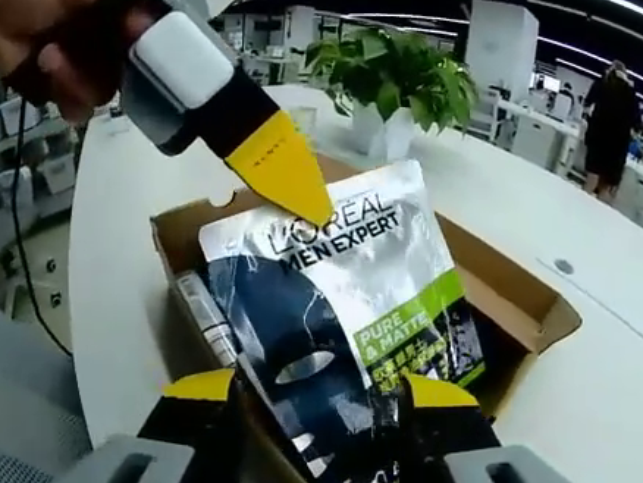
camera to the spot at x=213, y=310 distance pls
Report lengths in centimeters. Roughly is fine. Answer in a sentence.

The spot at x=213, y=310 has a depth from the camera of 25cm.

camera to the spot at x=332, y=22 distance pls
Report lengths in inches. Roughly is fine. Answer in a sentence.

Seen from the camera, the spot at x=332, y=22 lies at a depth of 218in.

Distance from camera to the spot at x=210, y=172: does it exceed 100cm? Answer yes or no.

No.

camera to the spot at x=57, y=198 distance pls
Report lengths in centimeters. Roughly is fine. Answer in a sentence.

The spot at x=57, y=198 has a depth from the camera of 165cm.

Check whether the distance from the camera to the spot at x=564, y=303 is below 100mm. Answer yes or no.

No.

